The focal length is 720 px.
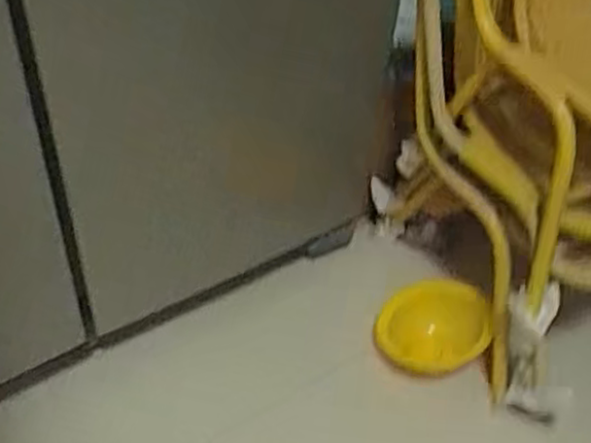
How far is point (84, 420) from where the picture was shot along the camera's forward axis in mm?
1164

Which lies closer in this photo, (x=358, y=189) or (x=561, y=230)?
(x=561, y=230)

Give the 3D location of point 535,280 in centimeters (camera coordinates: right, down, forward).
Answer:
(32.8, 8.0, 97.6)

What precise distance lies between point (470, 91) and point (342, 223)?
1.028ft

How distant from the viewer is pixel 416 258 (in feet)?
4.408

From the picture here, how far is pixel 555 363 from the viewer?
1.337 meters

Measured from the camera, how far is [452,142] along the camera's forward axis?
40.36 inches

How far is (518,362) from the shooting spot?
3.522 feet

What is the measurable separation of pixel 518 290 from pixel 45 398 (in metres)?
0.758

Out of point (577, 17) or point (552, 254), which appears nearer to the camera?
point (552, 254)

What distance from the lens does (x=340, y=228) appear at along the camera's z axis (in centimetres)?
123.1

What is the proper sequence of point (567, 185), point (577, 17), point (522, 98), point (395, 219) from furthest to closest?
point (395, 219) → point (577, 17) → point (522, 98) → point (567, 185)

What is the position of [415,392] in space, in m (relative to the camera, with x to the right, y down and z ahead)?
(0.195, 0.279, 1.163)

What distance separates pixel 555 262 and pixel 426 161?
0.254m

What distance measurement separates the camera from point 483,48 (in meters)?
0.982

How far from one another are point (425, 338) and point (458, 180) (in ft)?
0.860

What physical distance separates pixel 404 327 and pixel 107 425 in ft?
1.670

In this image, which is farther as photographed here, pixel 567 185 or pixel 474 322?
pixel 474 322

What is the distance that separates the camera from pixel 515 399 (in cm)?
109.0

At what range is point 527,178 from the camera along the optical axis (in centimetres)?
95.6

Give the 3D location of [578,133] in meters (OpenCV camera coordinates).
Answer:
(0.350, -0.109, 0.881)

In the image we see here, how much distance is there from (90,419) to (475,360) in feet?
2.042

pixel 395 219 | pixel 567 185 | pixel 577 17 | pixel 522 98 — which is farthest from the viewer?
pixel 395 219
